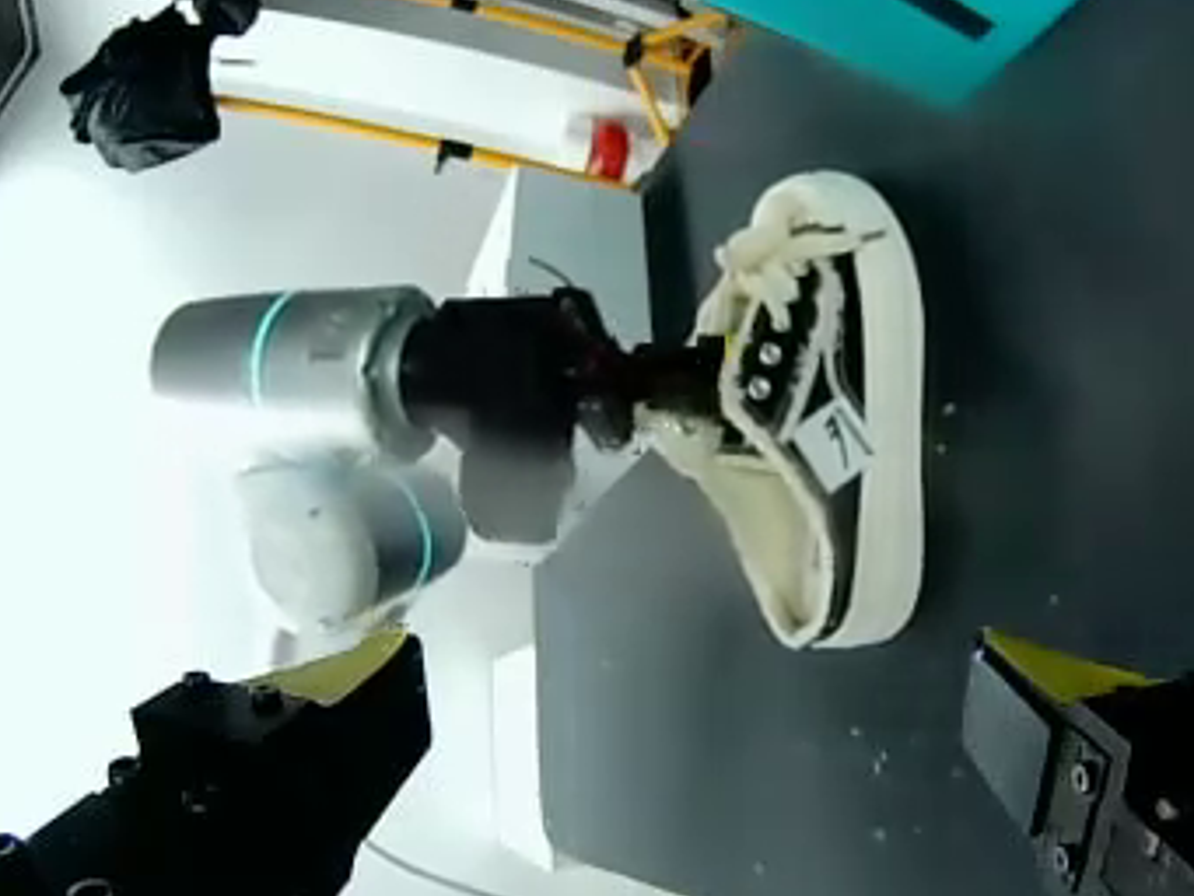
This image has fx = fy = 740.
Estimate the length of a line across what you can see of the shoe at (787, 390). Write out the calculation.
Real size ~ 23.4 cm
Edges: (787, 180), (787, 645)
Apparent size = 645 - 180 = 465 px
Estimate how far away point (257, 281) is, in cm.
171.9
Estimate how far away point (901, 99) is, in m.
0.401
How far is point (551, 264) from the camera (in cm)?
66.6
